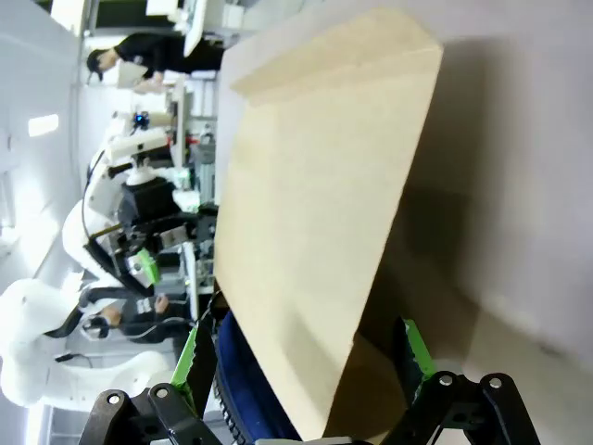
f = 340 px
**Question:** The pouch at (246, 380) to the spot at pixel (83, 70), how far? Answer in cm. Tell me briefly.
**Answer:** I get 614.3 cm.

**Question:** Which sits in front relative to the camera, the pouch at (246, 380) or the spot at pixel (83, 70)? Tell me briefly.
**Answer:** The pouch at (246, 380) is closer to the camera.

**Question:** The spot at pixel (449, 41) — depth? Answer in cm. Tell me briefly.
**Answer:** It's about 15.1 cm away.

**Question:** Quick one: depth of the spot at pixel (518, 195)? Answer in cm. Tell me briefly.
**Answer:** Around 12.8 cm.

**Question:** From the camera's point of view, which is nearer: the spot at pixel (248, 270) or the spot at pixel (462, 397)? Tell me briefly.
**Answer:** That would be the spot at pixel (462, 397).

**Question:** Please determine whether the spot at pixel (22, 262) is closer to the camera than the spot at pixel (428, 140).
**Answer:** no

